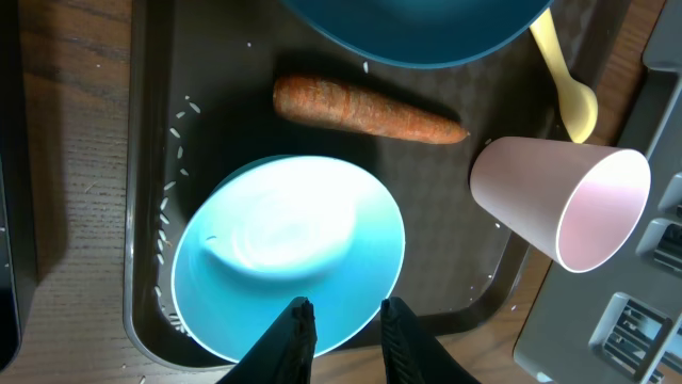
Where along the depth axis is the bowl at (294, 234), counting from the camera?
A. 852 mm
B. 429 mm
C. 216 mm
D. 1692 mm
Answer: C
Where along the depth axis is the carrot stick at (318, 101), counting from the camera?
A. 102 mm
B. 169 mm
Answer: B
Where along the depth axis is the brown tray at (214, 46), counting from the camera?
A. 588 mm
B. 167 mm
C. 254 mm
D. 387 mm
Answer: B
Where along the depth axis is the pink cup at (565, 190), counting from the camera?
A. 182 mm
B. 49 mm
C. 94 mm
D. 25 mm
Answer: A
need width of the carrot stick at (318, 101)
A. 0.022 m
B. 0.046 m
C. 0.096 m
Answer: A
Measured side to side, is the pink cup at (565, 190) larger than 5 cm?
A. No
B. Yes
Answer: B
